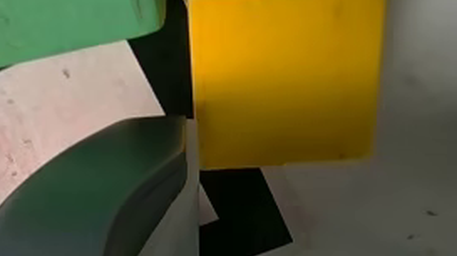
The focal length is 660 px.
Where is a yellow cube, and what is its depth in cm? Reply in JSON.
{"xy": [285, 20], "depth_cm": 12.7}
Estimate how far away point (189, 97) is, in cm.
17.9
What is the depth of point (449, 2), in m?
0.167
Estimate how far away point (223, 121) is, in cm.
13.9
